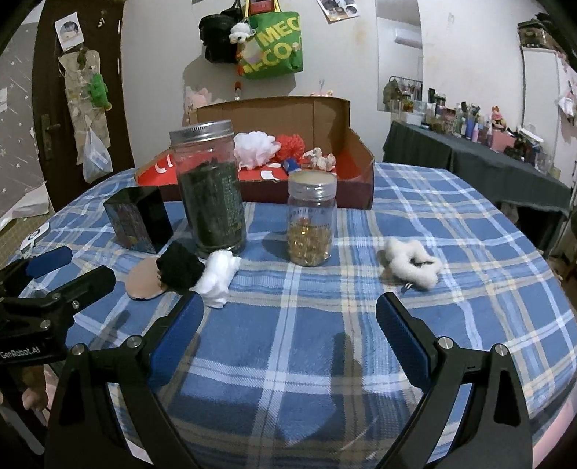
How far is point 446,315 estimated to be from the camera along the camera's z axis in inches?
5.54

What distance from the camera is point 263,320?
6.15 inches

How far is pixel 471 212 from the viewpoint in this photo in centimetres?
26.9

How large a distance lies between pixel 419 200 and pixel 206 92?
133.6 centimetres

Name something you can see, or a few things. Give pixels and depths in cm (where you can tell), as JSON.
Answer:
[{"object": "cluttered dark table", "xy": [474, 151], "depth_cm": 60.3}, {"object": "white star-shaped fluffy clip", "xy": [411, 263]}]

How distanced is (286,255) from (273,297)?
0.170 ft

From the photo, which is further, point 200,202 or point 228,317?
point 200,202

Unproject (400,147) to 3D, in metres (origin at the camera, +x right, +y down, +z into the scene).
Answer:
(0.597, -0.462, 1.045)

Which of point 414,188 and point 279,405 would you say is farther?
point 414,188

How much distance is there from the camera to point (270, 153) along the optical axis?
0.423 meters

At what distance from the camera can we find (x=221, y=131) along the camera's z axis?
15.9 centimetres

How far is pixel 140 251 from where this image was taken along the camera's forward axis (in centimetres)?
22.7

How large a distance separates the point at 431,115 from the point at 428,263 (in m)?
1.193

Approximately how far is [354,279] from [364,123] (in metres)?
1.259

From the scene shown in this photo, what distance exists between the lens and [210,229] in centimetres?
19.6

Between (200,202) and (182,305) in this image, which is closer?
(182,305)

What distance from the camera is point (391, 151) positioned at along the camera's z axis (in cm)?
115.9

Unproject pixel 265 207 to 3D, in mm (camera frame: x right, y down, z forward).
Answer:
(-30, -34, 283)
